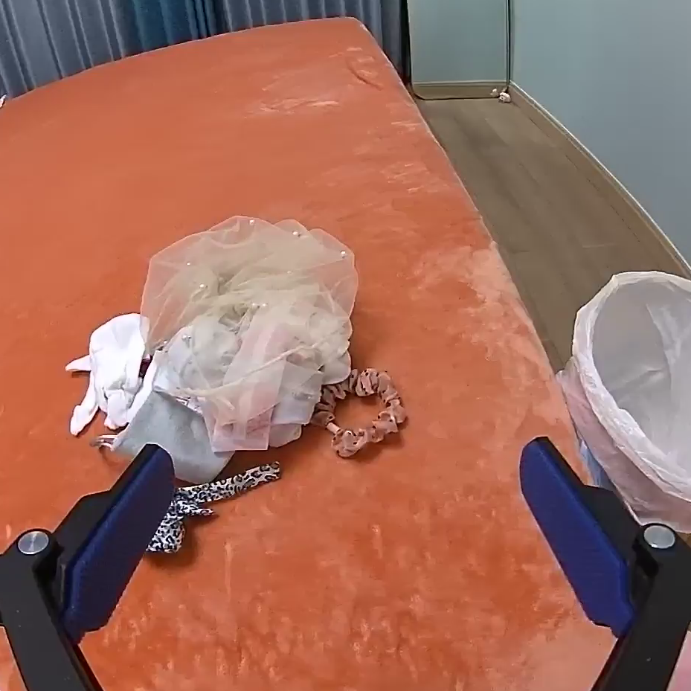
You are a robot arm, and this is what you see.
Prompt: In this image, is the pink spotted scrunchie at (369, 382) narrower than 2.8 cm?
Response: Nope.

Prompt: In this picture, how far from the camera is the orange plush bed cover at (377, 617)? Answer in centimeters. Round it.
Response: 24

